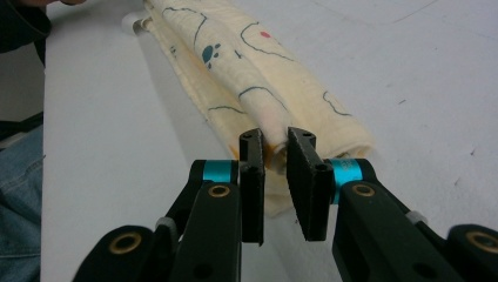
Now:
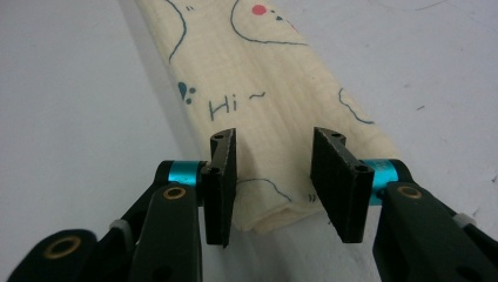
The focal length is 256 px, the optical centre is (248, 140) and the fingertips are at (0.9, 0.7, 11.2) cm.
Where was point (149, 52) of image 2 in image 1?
[170, 92]
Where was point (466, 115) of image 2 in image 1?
[444, 102]
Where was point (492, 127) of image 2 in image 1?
[468, 109]
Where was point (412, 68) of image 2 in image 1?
[393, 70]
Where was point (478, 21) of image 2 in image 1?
[449, 23]
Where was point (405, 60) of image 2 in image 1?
[386, 65]
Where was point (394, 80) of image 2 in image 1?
[377, 82]
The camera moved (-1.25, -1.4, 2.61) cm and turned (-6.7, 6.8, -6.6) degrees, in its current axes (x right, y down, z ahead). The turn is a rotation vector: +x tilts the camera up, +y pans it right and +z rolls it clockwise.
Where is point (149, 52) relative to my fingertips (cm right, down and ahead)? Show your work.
In image 1: (170, 92)
Lens distortion: small
Corrected for the turn = (170, 92) rotated by (6.7, -6.8, 6.6) degrees = (141, 46)
Disparity in x = 141 - 149 = -8 px, too small to triangulate
Depth by eye ≈ 16.2 cm
Right of the camera = (x - centre x) · depth / focal length = (149 - 248) · 16.2 / 256 = -6.3 cm
Down from the camera = (y - centre y) · depth / focal length = (52 - 140) · 16.2 / 256 = -5.6 cm
From the fingertips = (right, down, depth) - fingertips = (-6.3, -5.6, 16.2) - (0.9, 0.7, 11.2) = (-7.2, -6.3, 5.0) cm
Between the fingers? no
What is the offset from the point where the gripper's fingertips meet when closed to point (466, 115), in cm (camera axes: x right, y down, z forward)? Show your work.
In image 1: (444, 102)
Lens distortion: small
Corrected for the turn = (444, 102) rotated by (6.7, -6.8, 6.6) degrees = (407, 95)
Disparity in x = 407 - 466 = -59 px
Pixels from centre = 407 - 248 = 159 px
Depth = (focal length · move right - pixels from centre · move ahead) / disparity = (256 · (-1.25) - 159 · 2.61) / (-59) = (-320 - 414.99) / (-59) = -734.99 / (-59) = 12.5 cm
Right of the camera ≈ 10.8 cm
Down from the camera ≈ -1.2 cm
From the fingertips = (right, down, depth) - fingertips = (10.8, -1.2, 12.5) - (0.9, 0.7, 11.2) = (9.9, -1.9, 1.3) cm
Between the fingers? no
